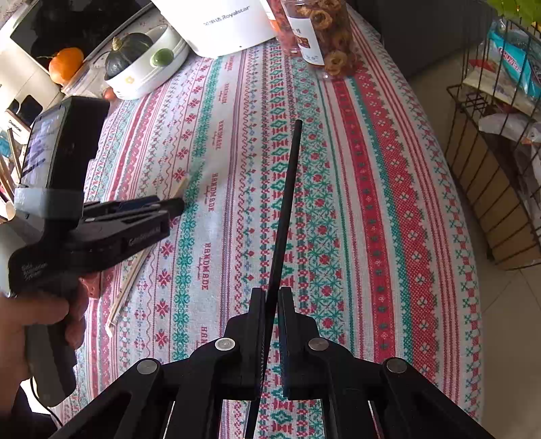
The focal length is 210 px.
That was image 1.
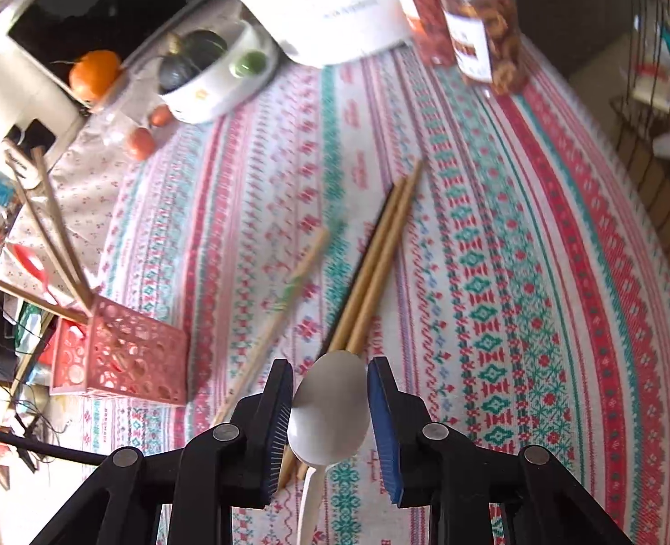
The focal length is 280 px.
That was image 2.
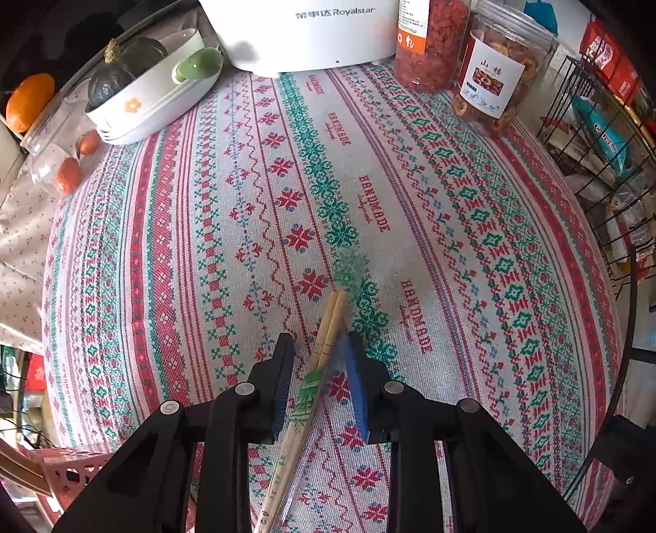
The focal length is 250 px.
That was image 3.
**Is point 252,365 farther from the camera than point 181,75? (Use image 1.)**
nope

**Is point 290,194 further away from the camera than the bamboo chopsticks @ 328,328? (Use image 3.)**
yep

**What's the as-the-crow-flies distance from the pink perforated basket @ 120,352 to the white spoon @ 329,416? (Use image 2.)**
18 centimetres

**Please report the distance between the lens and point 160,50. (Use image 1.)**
27 centimetres

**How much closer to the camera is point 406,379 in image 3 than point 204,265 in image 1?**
9 centimetres

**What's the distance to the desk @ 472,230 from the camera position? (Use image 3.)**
14 centimetres

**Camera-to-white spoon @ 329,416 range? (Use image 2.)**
11 centimetres

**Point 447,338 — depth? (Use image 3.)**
12 centimetres

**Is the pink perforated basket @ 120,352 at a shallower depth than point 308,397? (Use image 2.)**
nope

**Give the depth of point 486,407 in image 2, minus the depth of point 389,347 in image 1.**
3 centimetres

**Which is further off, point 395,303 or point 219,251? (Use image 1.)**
point 219,251

